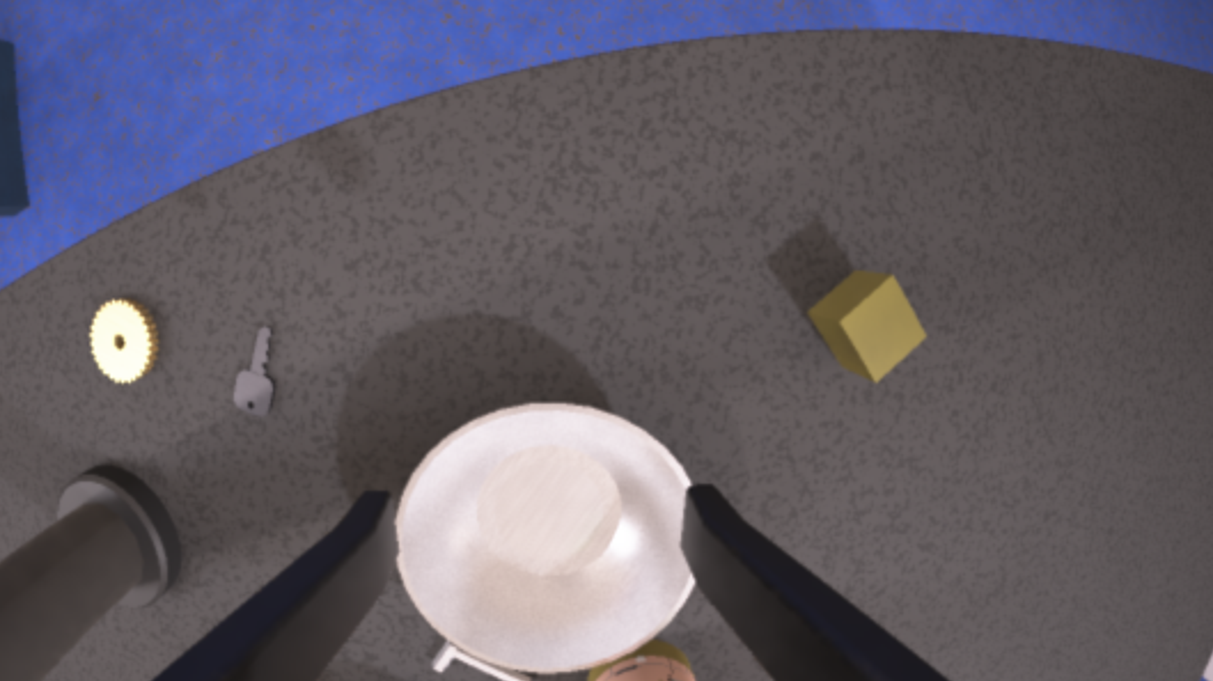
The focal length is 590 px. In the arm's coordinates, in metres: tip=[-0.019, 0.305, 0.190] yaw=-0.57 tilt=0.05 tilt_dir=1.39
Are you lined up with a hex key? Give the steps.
Hex key: at (505, 675)
Spot straight below the gripper: (542, 410)
Offset right in the image ≈ -0.023 m
Offset up in the image ≈ -0.162 m
Image right, in the arm's axes = (cos(yaw), sin(yaw)) = (cos(-0.57), sin(-0.57)) = (0.842, -0.540)
Image up, in the arm's axes = (-sin(yaw), cos(yaw)) = (0.540, 0.842)
Move = offset right * image right + offset up * image up = -0.023 * (0.842, -0.540) + (-0.162) * (0.540, 0.842) = (-0.107, -0.124) m
Target = tip + move = (-0.019, 0.305) + (-0.107, -0.124) = (-0.126, 0.181) m
Distance to move = sqrt((-0.107)^2 + (-0.124)^2) = 0.164 m
Lined up (within 0.02 m)? 0.164 >= 0.02, so no
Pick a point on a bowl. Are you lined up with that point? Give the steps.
Bowl: at (546, 537)
Spot straight below the gripper: (542, 410)
Offset right in the image ≈ 0.001 m
Offset up in the image ≈ -0.075 m
Image right, in the arm's axes = (cos(yaw), sin(yaw)) = (cos(-0.57), sin(-0.57)) = (0.842, -0.540)
Image up, in the arm's axes = (-sin(yaw), cos(yaw)) = (0.540, 0.842)
Move = offset right * image right + offset up * image up = 0.001 * (0.842, -0.540) + (-0.075) * (0.540, 0.842) = (-0.040, -0.064) m
Target = tip + move = (-0.019, 0.305) + (-0.040, -0.064) = (-0.059, 0.241) m
Distance to move = sqrt((-0.040)^2 + (-0.064)^2) = 0.075 m
Lined up (within 0.02 m)? 0.075 >= 0.02, so no
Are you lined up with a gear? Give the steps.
Gear: at (136, 338)
Spot straight below the gripper: (542, 410)
Offset right in the image ≈ -0.209 m
Offset up in the image ≈ 0.033 m
Image right, in the arm's axes = (cos(yaw), sin(yaw)) = (cos(-0.57), sin(-0.57)) = (0.842, -0.540)
Image up, in the arm's axes = (-sin(yaw), cos(yaw)) = (0.540, 0.842)
Move = offset right * image right + offset up * image up = -0.209 * (0.842, -0.540) + 0.033 * (0.540, 0.842) = (-0.158, 0.141) m
Target = tip + move = (-0.019, 0.305) + (-0.158, 0.141) = (-0.177, 0.446) m
Distance to move = sqrt((-0.158)^2 + 0.141^2) = 0.212 m
Lined up (within 0.02 m)? 0.212 >= 0.02, so no
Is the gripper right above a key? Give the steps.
Key: at (257, 379)
Spot straight below the gripper: (542, 410)
Offset right in the image ≈ -0.138 m
Offset up in the image ≈ 0.006 m
Image right, in the arm's axes = (cos(yaw), sin(yaw)) = (cos(-0.57), sin(-0.57)) = (0.842, -0.540)
Image up, in the arm's axes = (-sin(yaw), cos(yaw)) = (0.540, 0.842)
Move = offset right * image right + offset up * image up = -0.138 * (0.842, -0.540) + 0.006 * (0.540, 0.842) = (-0.113, 0.080) m
Target = tip + move = (-0.019, 0.305) + (-0.113, 0.080) = (-0.132, 0.385) m
Distance to move = sqrt((-0.113)^2 + 0.080^2) = 0.138 m
Lined up (within 0.02 m)? 0.138 >= 0.02, so no
